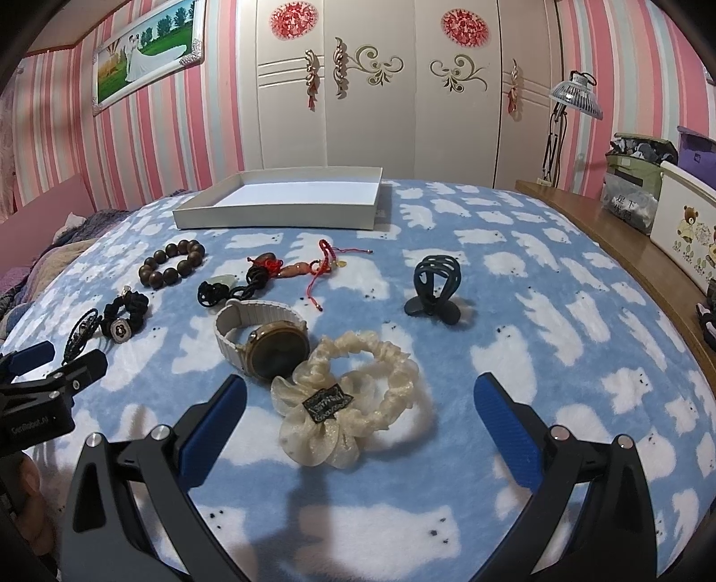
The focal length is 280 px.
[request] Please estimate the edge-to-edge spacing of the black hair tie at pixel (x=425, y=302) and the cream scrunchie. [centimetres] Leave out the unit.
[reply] 6
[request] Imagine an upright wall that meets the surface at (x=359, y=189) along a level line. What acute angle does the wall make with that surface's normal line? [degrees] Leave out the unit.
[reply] 2
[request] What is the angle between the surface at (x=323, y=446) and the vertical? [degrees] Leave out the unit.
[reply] 74
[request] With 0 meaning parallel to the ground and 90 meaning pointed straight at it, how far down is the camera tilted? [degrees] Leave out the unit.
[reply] 37
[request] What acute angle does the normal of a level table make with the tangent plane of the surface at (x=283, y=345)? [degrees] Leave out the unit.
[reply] 13
